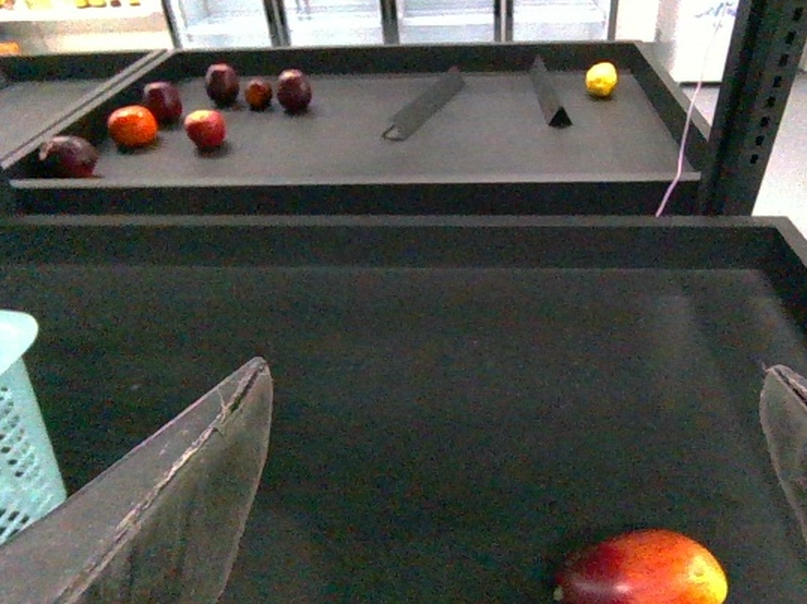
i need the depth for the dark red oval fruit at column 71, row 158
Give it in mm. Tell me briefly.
About 949mm from the camera.

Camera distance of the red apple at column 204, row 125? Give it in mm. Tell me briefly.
1053mm from the camera.

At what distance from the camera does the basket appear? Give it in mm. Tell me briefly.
Depth: 468mm.

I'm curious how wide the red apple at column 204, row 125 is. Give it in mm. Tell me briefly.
Probably around 65mm.

